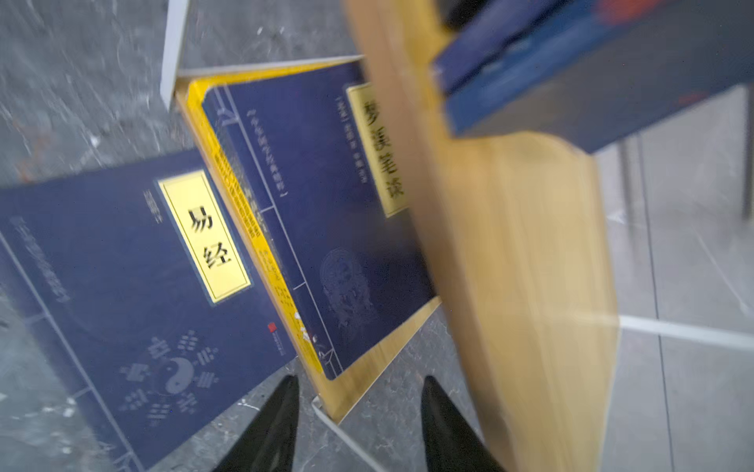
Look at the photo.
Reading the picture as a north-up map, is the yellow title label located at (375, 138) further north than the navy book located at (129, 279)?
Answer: Yes.
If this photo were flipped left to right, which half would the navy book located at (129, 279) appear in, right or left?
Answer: Right.
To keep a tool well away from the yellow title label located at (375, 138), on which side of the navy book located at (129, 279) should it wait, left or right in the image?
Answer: Left.
